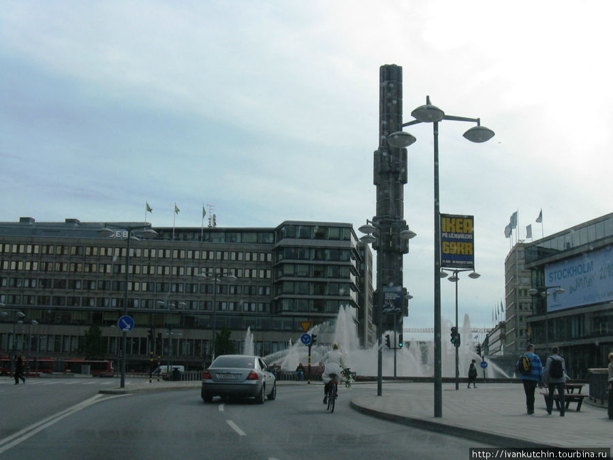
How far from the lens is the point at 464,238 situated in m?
16.2

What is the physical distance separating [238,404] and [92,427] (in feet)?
23.8

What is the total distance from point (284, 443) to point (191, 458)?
209 cm

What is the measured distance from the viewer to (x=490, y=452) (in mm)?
9977

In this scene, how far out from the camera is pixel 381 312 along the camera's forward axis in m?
27.2

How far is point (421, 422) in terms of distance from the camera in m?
13.8

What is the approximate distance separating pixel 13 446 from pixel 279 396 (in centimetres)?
1628

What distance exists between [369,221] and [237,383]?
11432mm

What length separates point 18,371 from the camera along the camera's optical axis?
32.5m

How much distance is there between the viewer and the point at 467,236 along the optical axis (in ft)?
53.4

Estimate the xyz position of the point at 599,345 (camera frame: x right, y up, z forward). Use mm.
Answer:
(29164, -11543, 68625)

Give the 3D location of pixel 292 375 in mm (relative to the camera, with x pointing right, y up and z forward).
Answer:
(-1016, -10558, 50094)

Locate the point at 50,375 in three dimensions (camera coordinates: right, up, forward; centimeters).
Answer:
(-2401, -1364, 6444)

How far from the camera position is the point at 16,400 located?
791 inches

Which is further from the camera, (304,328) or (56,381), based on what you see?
(56,381)

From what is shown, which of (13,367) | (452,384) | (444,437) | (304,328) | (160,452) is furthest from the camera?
(13,367)

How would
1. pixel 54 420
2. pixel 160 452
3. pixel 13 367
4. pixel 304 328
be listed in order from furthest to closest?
1. pixel 13 367
2. pixel 304 328
3. pixel 54 420
4. pixel 160 452

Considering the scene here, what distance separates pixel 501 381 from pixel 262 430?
49164 mm

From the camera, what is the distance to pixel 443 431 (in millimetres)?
12680

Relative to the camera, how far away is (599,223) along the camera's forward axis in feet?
230

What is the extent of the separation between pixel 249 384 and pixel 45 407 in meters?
5.35

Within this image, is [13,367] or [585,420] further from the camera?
[13,367]

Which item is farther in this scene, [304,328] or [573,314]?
[573,314]
